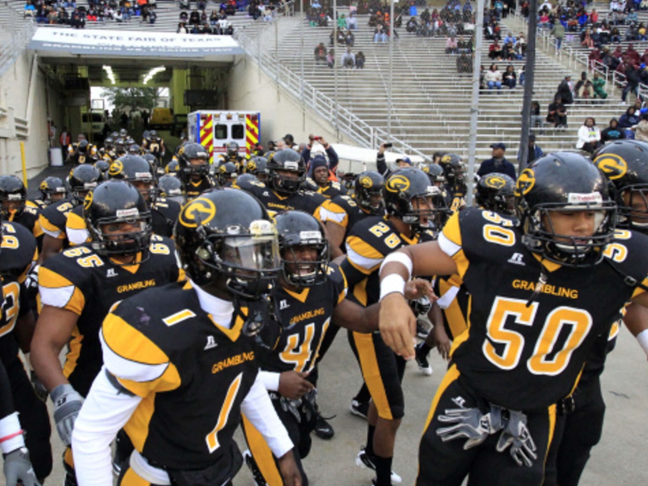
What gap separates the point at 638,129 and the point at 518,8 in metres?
13.5

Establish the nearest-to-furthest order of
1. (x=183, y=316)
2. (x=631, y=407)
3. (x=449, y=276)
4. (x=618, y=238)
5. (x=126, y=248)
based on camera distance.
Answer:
(x=183, y=316)
(x=618, y=238)
(x=126, y=248)
(x=449, y=276)
(x=631, y=407)

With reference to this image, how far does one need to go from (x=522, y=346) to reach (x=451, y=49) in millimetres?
12358

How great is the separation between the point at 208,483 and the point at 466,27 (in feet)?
40.6

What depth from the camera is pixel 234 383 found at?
7.22ft

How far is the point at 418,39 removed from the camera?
544 inches

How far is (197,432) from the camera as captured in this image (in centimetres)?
211

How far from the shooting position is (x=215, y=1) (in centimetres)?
3149

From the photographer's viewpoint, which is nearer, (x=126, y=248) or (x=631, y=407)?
(x=126, y=248)

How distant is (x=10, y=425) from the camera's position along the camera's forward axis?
2.51 metres

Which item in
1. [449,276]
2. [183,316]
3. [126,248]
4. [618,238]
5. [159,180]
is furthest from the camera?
[159,180]

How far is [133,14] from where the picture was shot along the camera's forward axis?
28.2 m

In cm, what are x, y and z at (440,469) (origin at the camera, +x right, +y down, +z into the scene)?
(54, 104, 265)

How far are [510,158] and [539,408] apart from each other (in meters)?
15.4

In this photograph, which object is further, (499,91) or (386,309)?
(499,91)

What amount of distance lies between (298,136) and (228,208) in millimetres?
17589

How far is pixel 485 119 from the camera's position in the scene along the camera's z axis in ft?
58.5

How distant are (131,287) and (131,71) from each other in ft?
112

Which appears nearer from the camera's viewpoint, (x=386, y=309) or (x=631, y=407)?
(x=386, y=309)

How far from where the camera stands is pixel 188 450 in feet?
6.94

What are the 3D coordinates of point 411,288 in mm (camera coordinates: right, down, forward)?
(392, 203, 2587)

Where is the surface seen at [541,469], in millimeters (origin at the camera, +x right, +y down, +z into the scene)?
(958, 1002, 2564)

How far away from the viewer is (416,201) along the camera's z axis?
4.07 metres
